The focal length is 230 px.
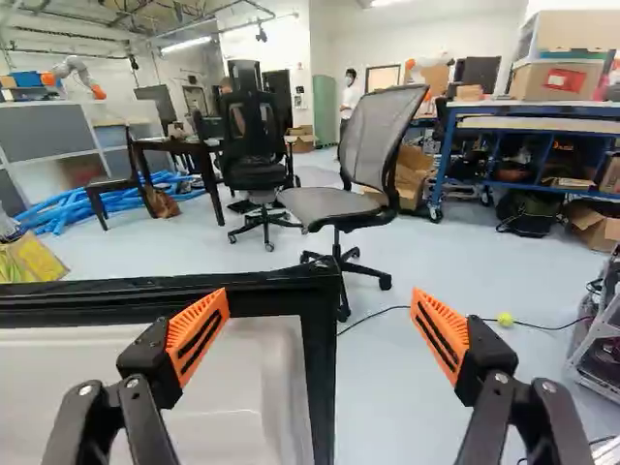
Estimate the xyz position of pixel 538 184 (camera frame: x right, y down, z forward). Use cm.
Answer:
(175.6, -45.9, 182.5)

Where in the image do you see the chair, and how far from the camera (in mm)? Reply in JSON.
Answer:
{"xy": [383, 135], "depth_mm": 1092}

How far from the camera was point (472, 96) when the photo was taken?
1.779m

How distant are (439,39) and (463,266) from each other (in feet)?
19.793

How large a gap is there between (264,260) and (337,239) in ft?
2.226

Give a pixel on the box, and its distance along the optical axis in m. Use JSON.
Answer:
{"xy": [558, 79], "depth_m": 1.420}

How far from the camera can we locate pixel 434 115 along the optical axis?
3.664 meters

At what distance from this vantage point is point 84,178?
2744mm

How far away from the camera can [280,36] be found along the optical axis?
5229 millimetres

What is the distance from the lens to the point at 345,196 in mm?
1270

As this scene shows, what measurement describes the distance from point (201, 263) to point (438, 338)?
72.97 inches

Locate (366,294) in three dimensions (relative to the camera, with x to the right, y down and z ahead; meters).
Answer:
(0.278, 0.313, 1.359)

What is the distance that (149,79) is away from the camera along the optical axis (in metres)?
6.003

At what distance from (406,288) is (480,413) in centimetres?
141.2

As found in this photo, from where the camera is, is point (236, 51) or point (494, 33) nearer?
point (494, 33)

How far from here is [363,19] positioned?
5.273 metres

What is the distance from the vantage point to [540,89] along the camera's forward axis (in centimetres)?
147.6

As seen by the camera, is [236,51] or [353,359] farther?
[236,51]
